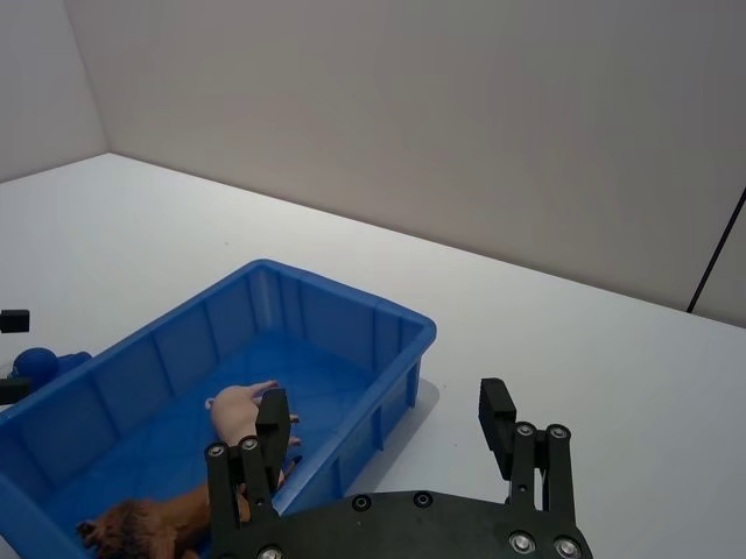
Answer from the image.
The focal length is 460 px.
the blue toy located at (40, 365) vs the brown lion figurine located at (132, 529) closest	The brown lion figurine.
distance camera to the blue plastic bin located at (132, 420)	32.8 centimeters.
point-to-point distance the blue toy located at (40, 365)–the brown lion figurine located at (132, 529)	17.5 centimeters.
